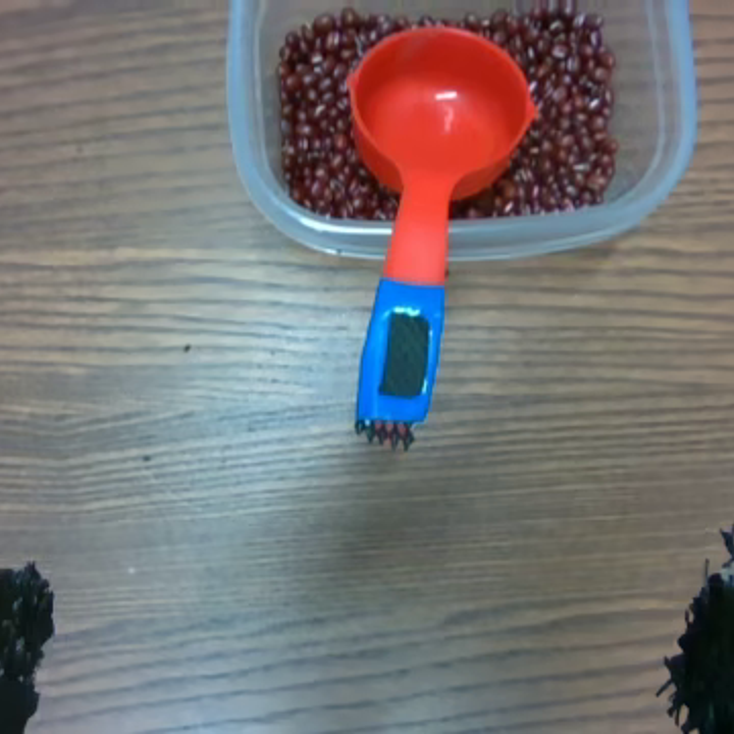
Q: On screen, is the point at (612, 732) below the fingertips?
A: Yes.
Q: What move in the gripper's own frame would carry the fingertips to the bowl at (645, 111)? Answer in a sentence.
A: Relative to the gripper's fingertips, the bowl at (645, 111) is positioned 9.9 cm right, 5.5 cm up and 18.8 cm forward.
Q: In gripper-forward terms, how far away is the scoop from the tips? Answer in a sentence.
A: Only counting the approach direction, the scoop is forward of the fingertip plane by 20.8 cm.
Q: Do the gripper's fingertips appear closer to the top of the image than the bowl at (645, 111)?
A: No.
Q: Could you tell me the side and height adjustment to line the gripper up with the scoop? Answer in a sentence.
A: To face the scoop head-on, the hand should translate 2.7 cm right and 5.3 cm up.
